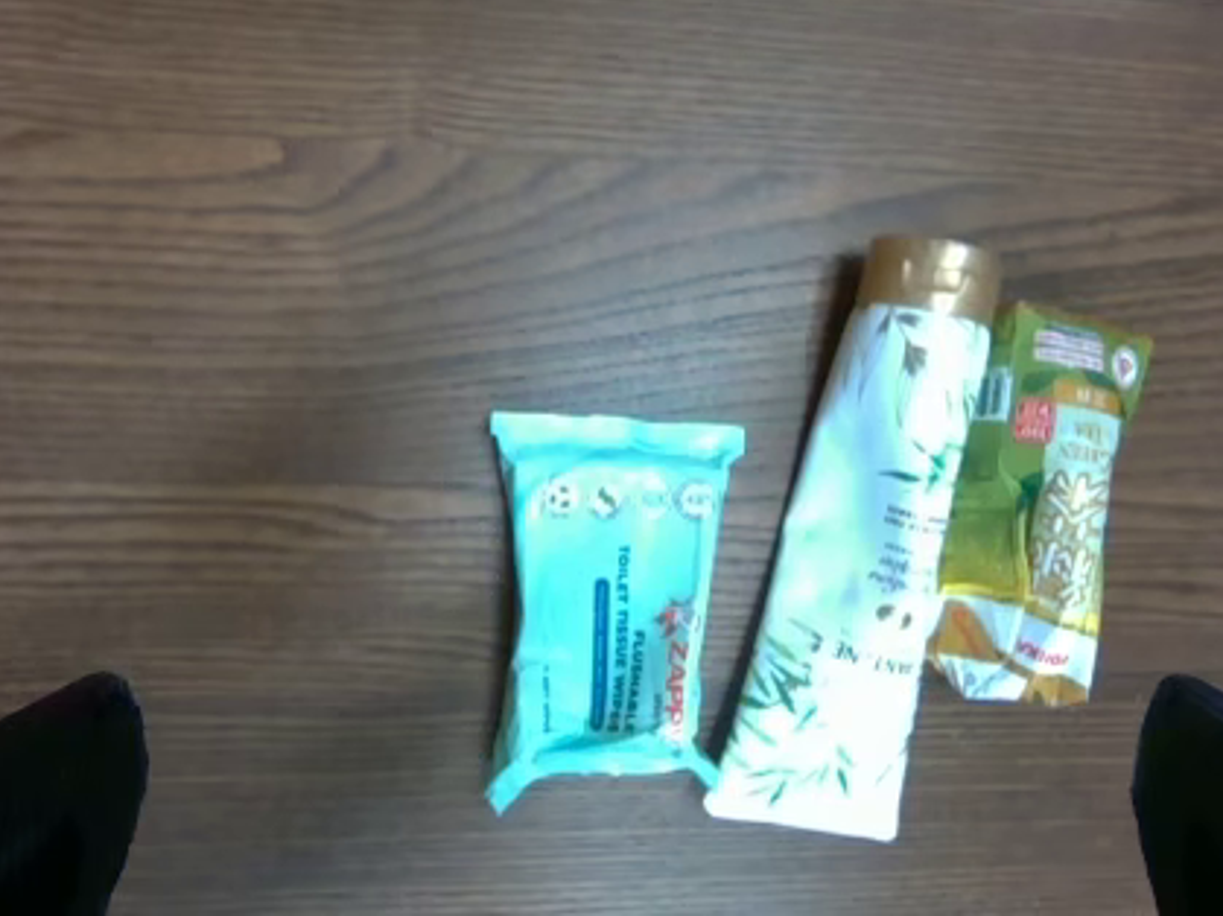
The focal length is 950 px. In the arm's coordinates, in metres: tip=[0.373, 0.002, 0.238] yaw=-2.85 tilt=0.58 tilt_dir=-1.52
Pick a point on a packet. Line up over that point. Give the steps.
Packet: pixel (614, 482)
Where the gripper would land: (516, 566)
Error right in the image ≈ 0.031 m
Error up in the image ≈ 0.028 m
Image right, in the arm's axes = (cos(yaw), sin(yaw)) = (cos(-2.85), sin(-2.85)) = (-0.958, -0.287)
Image up, in the arm's axes = (-sin(yaw), cos(yaw)) = (0.287, -0.958)
Move = error right · image right + error up · image up = 0.031 · (-0.958, -0.287) + 0.028 · (0.287, -0.958) = (-0.022, -0.036) m
Goal = tip + move = (0.373, 0.002) + (-0.022, -0.036) = (0.351, -0.034) m
Distance to move = √((-0.022)² + (-0.036)²) = 0.042 m
Lined up before the move (within 0.02 m)? 0.042 ≥ 0.02, so no
